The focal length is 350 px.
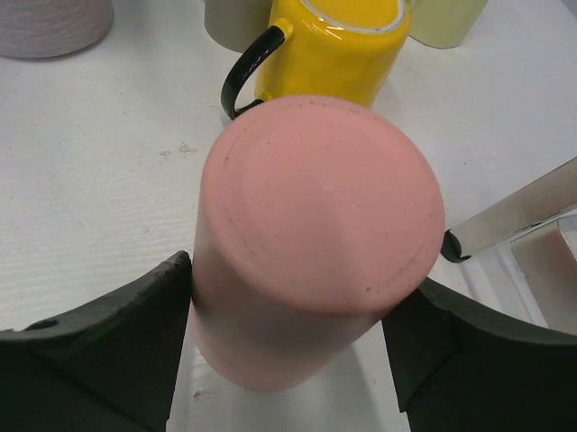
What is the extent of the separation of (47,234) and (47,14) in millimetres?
140

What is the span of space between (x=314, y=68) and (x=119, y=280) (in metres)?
0.160

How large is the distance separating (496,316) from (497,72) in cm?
35.5

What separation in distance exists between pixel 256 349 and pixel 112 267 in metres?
0.117

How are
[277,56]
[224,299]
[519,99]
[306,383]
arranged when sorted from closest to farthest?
[224,299]
[306,383]
[277,56]
[519,99]

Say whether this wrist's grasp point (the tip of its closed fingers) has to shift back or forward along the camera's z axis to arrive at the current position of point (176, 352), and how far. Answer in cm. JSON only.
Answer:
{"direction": "back", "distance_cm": 3.1}

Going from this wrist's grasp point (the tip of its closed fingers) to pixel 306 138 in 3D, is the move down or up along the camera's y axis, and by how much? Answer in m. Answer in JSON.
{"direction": "up", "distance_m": 0.038}

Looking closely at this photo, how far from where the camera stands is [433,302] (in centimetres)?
9.0

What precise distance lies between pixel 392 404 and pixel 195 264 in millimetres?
144

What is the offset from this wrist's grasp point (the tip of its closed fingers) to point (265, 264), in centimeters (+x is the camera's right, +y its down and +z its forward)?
(-0.4, -0.8, -7.5)

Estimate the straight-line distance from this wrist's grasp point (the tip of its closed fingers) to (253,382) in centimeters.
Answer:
5.8

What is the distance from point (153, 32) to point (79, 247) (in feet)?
0.594

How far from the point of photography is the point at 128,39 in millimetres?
262

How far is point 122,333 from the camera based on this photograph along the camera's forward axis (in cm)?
8.0

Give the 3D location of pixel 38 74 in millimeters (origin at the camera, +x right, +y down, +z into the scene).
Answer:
(-168, -96, 232)

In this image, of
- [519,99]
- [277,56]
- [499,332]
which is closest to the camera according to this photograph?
[499,332]

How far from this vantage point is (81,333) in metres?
0.066

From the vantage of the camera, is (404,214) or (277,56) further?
(277,56)

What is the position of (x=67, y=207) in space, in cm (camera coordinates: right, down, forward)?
(-12.6, -0.6, 19.7)

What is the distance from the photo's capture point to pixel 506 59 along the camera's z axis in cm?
36.2

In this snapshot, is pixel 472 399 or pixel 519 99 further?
pixel 519 99

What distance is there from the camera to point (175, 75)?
257mm

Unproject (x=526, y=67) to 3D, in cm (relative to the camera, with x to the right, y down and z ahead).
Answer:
(24.9, -15.9, 36.5)

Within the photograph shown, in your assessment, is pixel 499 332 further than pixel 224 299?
No

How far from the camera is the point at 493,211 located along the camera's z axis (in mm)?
202

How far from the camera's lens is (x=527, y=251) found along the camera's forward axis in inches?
7.06

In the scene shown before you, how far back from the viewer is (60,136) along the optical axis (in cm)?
21.5
